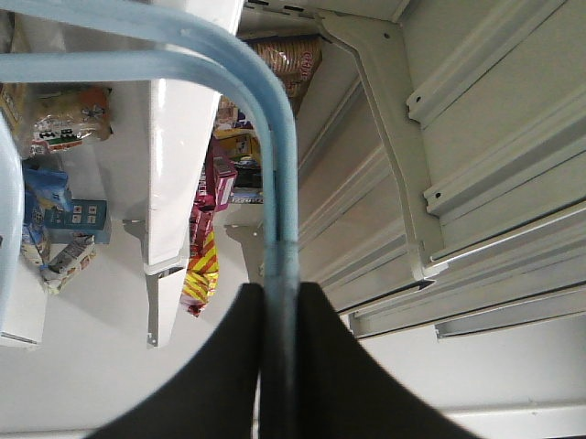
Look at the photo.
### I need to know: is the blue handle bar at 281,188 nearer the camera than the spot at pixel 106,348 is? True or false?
true

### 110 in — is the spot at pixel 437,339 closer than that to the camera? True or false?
true

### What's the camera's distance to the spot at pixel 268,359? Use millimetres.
102 mm, roughly.

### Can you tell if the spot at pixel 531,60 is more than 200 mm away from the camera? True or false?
true

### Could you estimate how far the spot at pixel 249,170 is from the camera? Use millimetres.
Roughly 774 mm.

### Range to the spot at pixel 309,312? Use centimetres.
Depth: 10.0 cm.

